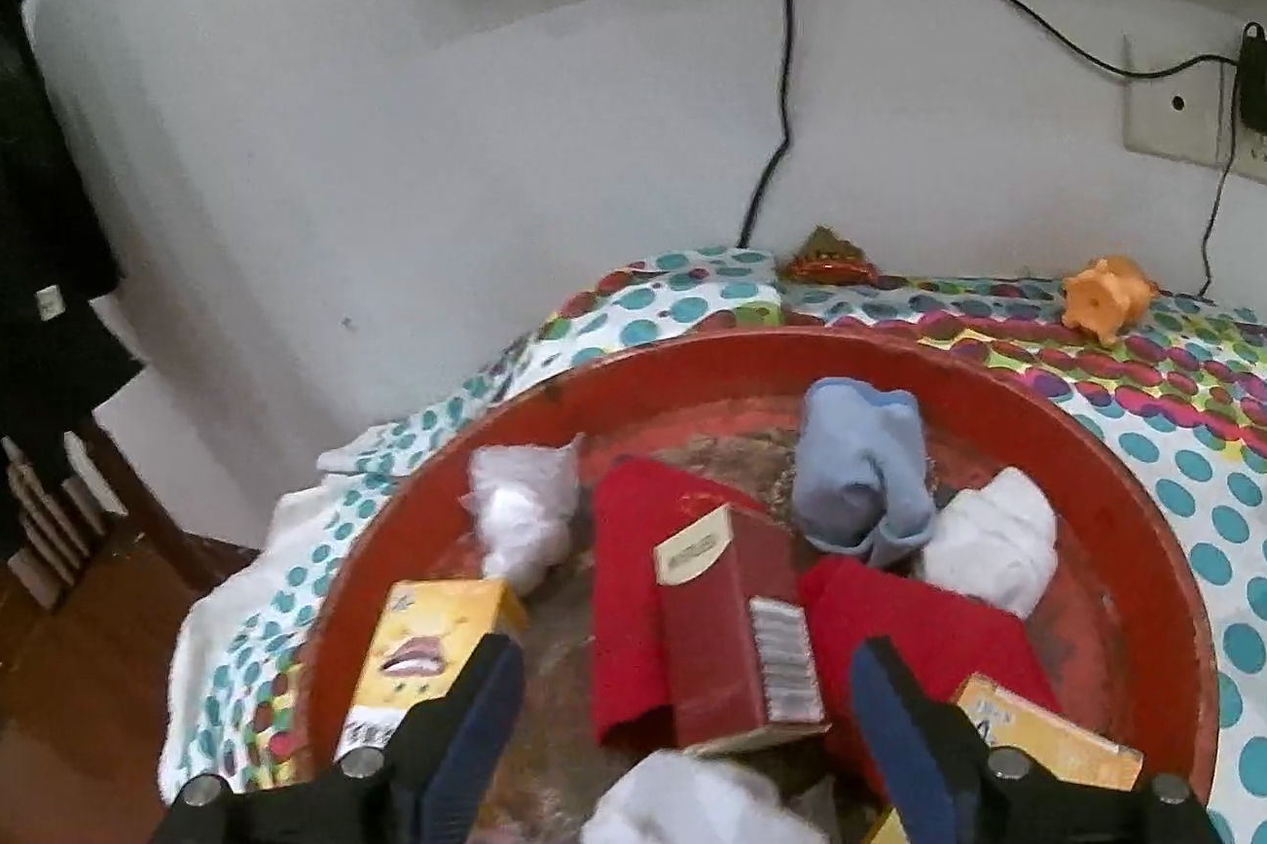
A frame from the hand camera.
<question>After turning this image a quarter turn counterclockwise, is the blue sock at (855, 472) above or below the orange toy?</question>
<answer>Below</answer>
<question>If the arm drove the camera straight at either of the blue sock at (855, 472) or the orange toy at the same speed, which would leave less time to stop before impact?</question>
<answer>The blue sock</answer>
<question>Someone ordered these by distance from the lens, farthest first: the blue sock at (855, 472), then the orange toy. Is that wrong or correct?</question>
<answer>Wrong</answer>
<question>Which is safer from a crop that removes the bottom part of the photo, the blue sock at (855, 472) or the orange toy?</question>
<answer>The orange toy</answer>
<question>Shove the blue sock at (855, 472) away from the orange toy: does it go right or left in this picture?</question>
<answer>Left</answer>
